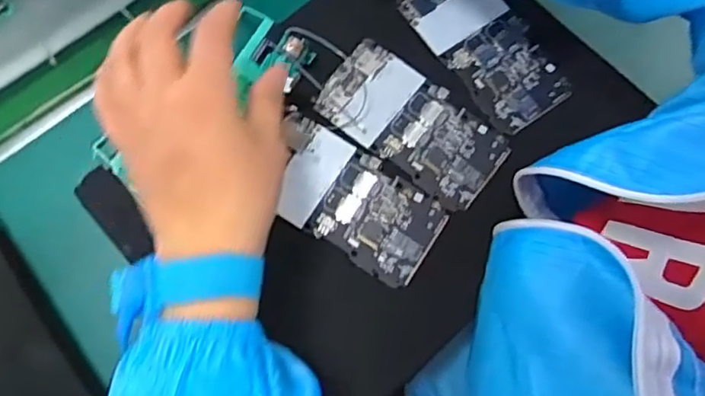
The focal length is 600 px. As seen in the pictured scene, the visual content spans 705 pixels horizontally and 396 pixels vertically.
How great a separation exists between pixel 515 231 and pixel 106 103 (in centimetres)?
22.4

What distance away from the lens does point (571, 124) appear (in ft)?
1.393

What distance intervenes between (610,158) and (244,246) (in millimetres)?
177

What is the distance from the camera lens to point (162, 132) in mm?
273

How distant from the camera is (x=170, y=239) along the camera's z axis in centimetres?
27.5

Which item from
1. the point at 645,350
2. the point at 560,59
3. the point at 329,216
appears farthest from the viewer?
the point at 560,59

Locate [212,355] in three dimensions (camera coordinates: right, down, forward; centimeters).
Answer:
(-6.0, 6.8, 26.0)

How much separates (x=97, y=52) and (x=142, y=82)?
183 mm

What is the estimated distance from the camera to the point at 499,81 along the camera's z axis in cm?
43.3

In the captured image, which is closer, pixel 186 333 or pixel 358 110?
pixel 186 333

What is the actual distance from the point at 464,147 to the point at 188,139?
20.6 centimetres

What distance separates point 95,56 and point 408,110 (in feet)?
0.797

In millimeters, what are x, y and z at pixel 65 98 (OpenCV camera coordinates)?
(-216, -75, 454)

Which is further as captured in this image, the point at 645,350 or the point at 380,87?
the point at 380,87

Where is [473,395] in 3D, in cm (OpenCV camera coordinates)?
(5.8, 9.5, 29.2)

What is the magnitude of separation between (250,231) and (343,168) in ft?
0.442

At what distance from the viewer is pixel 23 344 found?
1.267 feet

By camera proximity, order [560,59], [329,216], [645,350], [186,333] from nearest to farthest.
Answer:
[645,350] → [186,333] → [329,216] → [560,59]

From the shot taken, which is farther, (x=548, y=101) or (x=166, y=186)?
(x=548, y=101)

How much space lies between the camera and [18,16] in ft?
1.473

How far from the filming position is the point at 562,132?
1.386ft

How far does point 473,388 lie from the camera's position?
29.4 cm

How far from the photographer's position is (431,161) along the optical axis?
415mm
